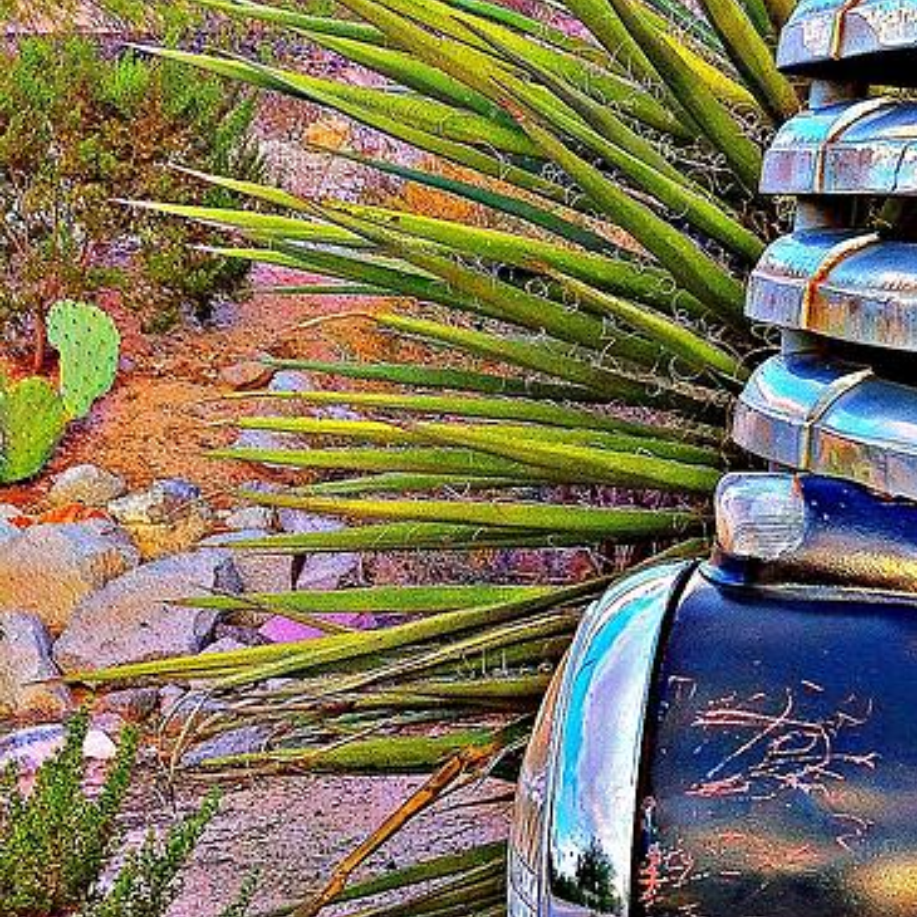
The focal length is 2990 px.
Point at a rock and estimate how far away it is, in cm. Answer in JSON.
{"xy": [149, 614], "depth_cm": 423.1}
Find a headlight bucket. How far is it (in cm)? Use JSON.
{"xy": [898, 870], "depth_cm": 100.6}
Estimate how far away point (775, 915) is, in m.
1.001
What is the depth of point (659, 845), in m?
1.008
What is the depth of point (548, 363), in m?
2.641
